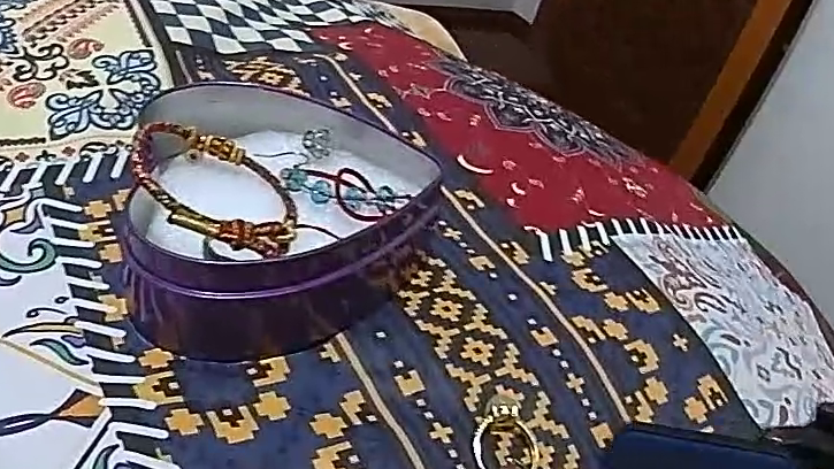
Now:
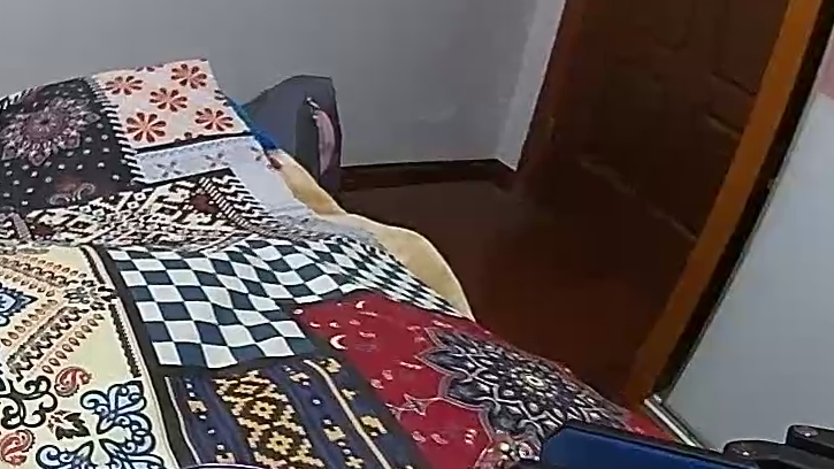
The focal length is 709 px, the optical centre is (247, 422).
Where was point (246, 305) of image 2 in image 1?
[257, 17]
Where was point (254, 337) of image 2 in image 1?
[264, 36]
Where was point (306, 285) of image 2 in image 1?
[316, 15]
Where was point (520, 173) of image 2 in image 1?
[537, 24]
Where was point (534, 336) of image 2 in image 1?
hidden
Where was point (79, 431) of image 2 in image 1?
[90, 83]
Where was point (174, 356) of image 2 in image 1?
[185, 38]
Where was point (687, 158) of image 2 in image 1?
[706, 25]
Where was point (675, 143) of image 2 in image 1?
[695, 10]
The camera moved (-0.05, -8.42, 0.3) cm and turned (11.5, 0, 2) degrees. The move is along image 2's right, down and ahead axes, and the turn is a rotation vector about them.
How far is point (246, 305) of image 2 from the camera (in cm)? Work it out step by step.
In image 1: (257, 17)
Lens distortion: too large to triangulate
Depth ≈ 37.0 cm
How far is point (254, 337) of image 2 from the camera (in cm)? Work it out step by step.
In image 1: (264, 36)
Lens distortion: too large to triangulate
Depth ≈ 34.6 cm
